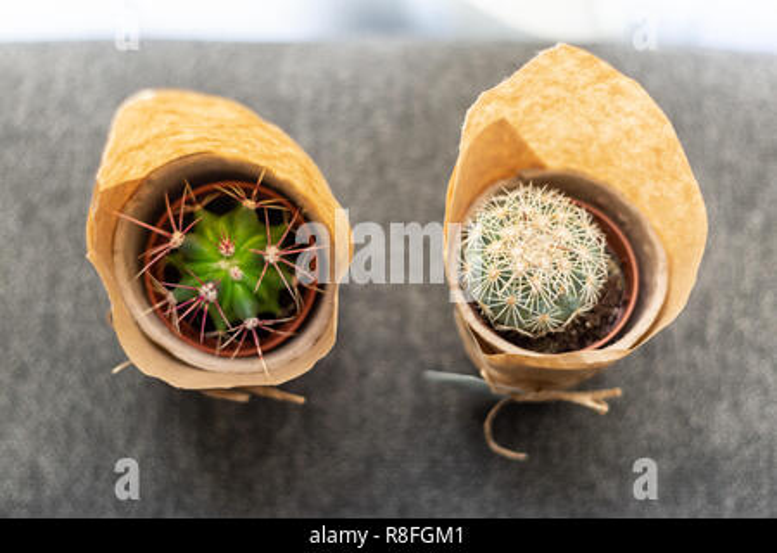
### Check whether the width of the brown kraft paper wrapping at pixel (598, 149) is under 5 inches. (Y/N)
Y

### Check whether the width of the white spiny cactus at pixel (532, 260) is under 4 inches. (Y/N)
Y

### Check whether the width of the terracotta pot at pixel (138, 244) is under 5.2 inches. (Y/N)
Y

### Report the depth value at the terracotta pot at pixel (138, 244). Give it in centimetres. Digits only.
33.6

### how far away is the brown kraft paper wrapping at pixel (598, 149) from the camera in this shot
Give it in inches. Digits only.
13.1

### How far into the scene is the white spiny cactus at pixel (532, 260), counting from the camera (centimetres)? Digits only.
31.0

